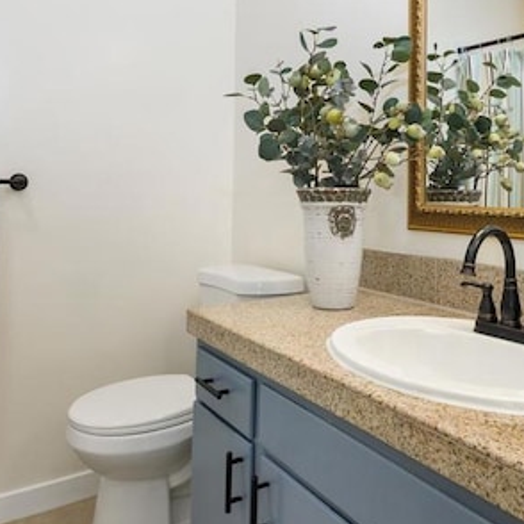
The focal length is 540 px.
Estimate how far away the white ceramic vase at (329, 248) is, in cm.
134.0
